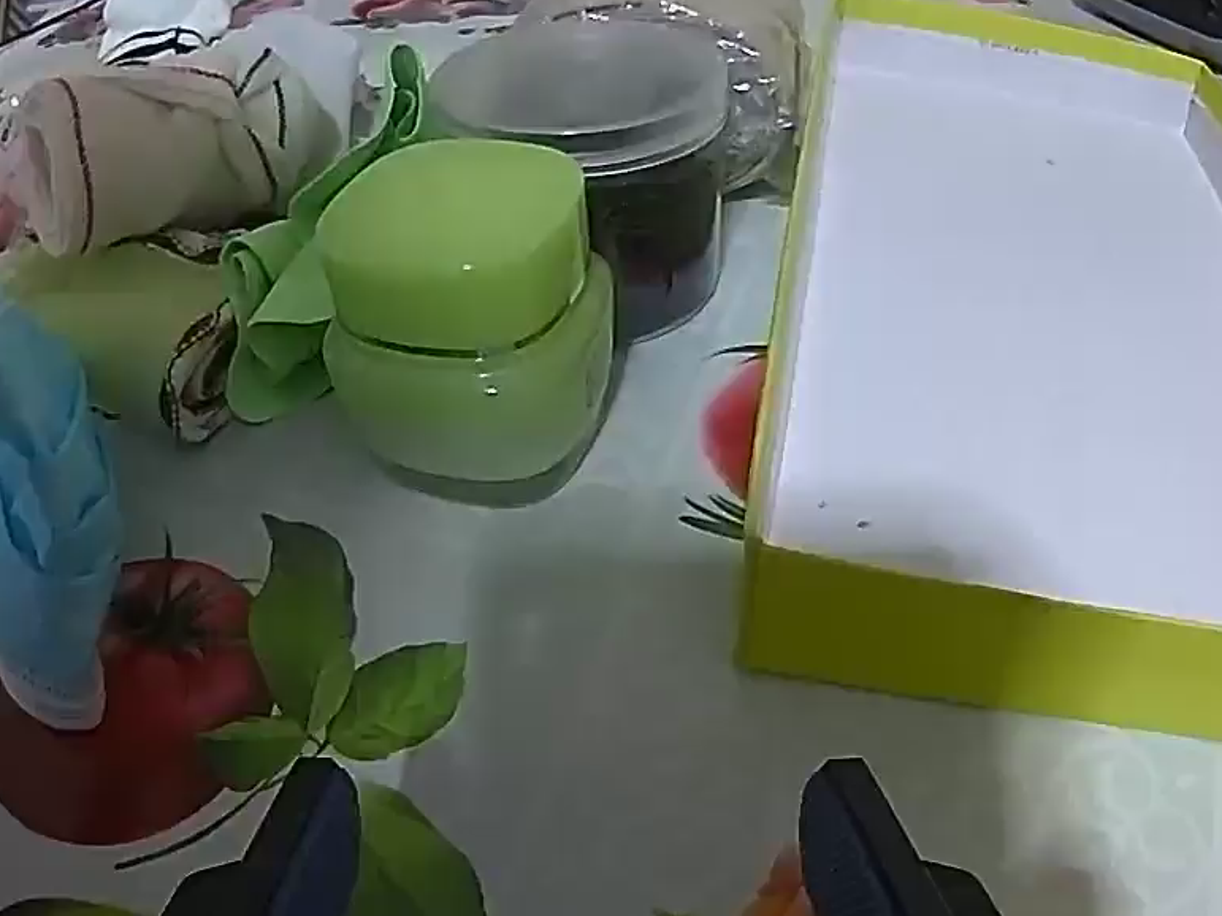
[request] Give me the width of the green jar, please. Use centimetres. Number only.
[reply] 5.4
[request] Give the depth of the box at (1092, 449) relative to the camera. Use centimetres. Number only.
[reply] 19.8
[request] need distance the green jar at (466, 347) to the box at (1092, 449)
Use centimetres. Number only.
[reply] 14.0
